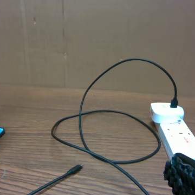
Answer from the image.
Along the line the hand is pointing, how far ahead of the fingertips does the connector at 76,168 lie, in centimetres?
I'd say 16 centimetres.
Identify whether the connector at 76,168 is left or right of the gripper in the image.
Looks like left.
